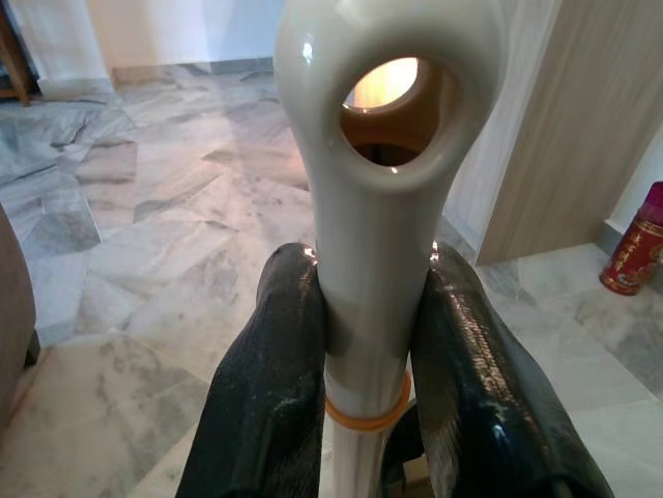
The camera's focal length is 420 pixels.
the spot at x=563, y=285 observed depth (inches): 45.8
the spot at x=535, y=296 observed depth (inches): 44.3
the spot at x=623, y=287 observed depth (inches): 44.4
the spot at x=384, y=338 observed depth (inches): 3.2
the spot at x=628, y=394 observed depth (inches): 35.7
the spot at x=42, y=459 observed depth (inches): 31.5
